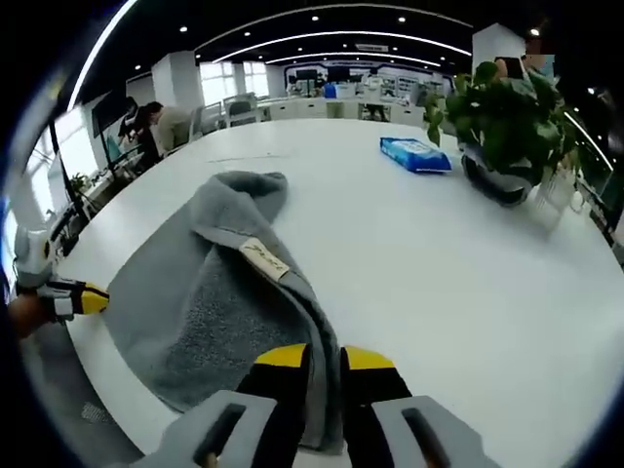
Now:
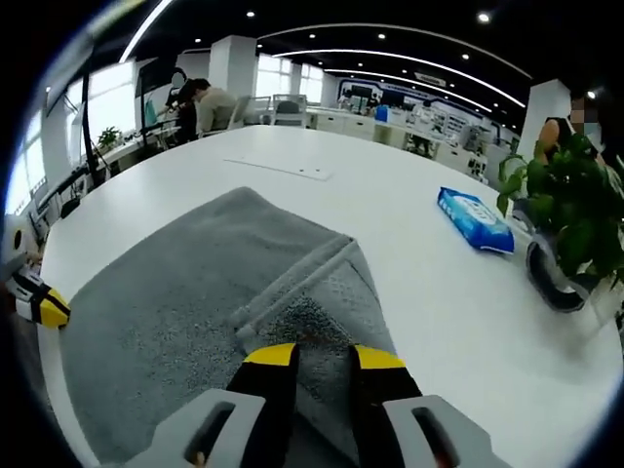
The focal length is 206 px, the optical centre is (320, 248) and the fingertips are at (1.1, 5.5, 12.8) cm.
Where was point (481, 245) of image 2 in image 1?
[416, 168]
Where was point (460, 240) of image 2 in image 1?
[401, 170]
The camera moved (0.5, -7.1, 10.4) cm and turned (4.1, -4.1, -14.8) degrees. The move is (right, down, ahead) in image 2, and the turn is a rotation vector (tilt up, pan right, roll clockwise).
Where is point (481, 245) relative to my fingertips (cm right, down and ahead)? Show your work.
Same point in image 1: (416, 168)
Lens distortion: too large to triangulate
Depth: about 24.5 cm
Right of the camera: about 24.5 cm
Down from the camera: about -0.5 cm
From the fingertips = (right, down, depth) - fingertips = (24.5, -0.5, 24.5) - (1.1, 5.5, 12.8) = (23.4, -6.0, 11.7) cm
Between the fingers? no
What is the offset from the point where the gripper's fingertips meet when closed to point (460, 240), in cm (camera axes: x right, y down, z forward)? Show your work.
Same point in image 1: (401, 170)
Lens distortion: too large to triangulate
Depth: about 26.5 cm
Right of the camera: about 21.6 cm
Down from the camera: about -1.3 cm
From the fingertips = (right, down, depth) - fingertips = (21.6, -1.3, 26.5) - (1.1, 5.5, 12.8) = (20.5, -6.8, 13.7) cm
Between the fingers? no
